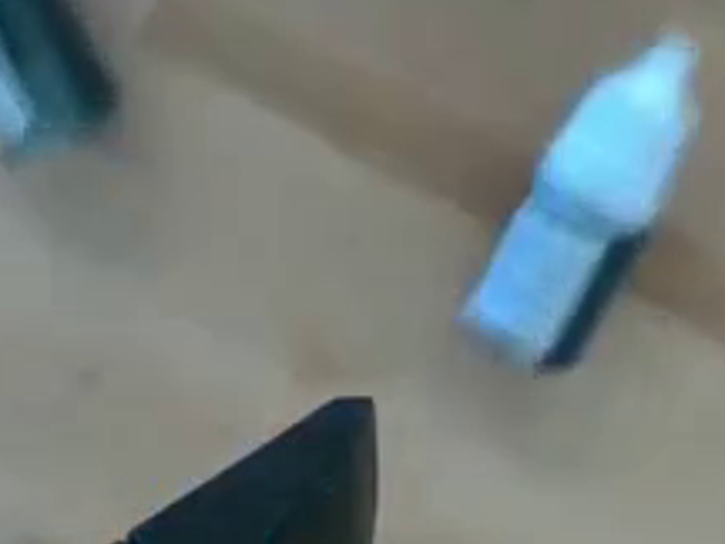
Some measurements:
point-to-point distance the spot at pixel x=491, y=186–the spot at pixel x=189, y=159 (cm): 4.7
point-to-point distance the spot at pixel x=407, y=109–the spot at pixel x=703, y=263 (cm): 5.0
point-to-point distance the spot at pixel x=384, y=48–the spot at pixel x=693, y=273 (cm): 5.7
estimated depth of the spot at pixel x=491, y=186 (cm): 16.4
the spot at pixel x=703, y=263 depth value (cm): 15.9
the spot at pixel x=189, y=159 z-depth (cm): 17.3
